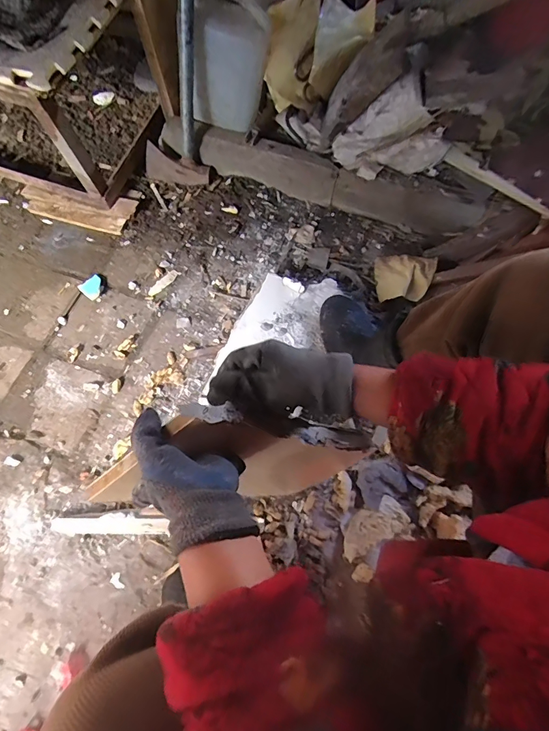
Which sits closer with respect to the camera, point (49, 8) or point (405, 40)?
point (49, 8)

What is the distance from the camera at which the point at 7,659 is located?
0.65 m

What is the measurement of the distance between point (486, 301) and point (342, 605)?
0.55m

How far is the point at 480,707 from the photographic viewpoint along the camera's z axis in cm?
22.2

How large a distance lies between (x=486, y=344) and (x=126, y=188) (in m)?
0.98

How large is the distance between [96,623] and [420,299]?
2.983 feet

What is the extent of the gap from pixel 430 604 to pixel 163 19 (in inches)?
44.44

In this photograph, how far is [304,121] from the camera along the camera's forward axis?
3.262 feet

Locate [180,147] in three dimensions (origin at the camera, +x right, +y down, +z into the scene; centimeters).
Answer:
(-24.9, -57.5, 102.9)

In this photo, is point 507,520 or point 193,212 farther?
point 193,212

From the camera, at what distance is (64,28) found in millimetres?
721

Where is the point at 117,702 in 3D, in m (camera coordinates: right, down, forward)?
(-0.115, 0.246, 0.294)

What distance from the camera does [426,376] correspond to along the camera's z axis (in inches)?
14.96

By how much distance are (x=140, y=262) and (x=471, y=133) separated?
820mm

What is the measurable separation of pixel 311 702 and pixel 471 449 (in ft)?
0.75

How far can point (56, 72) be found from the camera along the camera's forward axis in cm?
68.6

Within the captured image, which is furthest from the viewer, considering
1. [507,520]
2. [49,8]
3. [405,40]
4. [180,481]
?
[405,40]

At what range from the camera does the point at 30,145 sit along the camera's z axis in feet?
3.68

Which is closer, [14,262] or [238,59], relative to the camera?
[238,59]

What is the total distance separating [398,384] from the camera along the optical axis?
0.39 meters

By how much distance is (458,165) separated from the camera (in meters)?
0.97

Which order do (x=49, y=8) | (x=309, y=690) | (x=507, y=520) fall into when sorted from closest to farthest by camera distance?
(x=309, y=690) → (x=507, y=520) → (x=49, y=8)

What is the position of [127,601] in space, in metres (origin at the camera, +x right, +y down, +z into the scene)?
(-0.254, 0.406, 0.690)
